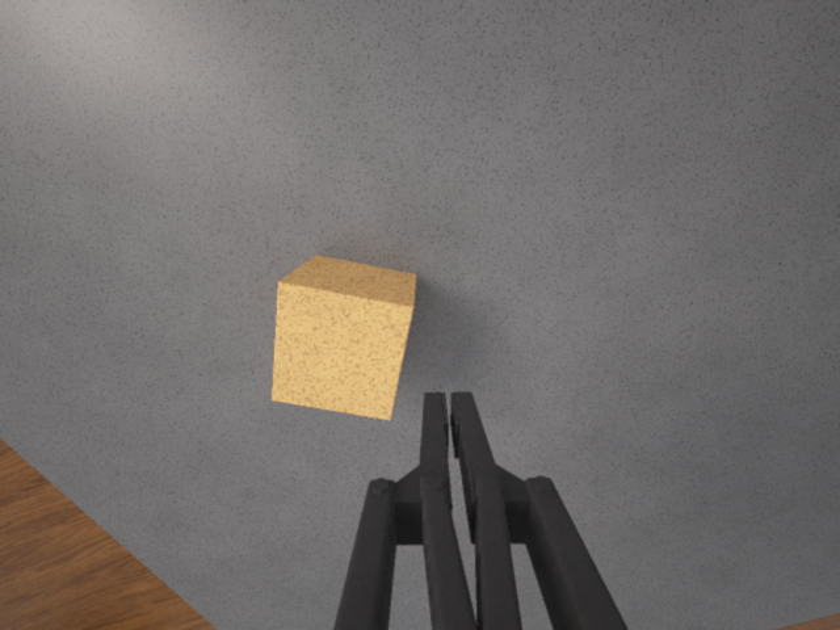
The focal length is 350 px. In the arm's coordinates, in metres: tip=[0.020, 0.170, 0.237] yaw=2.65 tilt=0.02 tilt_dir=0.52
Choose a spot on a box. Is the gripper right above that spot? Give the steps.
Box: pixel (341, 336)
Where the gripper would land: (436, 296)
Offset right in the image ≈ -0.062 m
Offset up in the image ≈ 0.001 m
Image right, in the arm's axes = (cos(yaw), sin(yaw)) = (cos(2.65), sin(2.65)) = (-0.882, 0.472)
Image up, in the arm's axes = (-sin(yaw), cos(yaw)) = (-0.472, -0.882)
Move = offset right * image right + offset up * image up = -0.062 * (-0.882, 0.472) + 0.001 * (-0.472, -0.882) = (0.054, -0.030) m
New position = tip + move = (0.020, 0.170) + (0.054, -0.030) = (0.074, 0.140) m
Distance to move = sqrt(0.054^2 + (-0.030)^2) = 0.062 m
Lined up (within 0.02 m)? 0.062 >= 0.02, so no
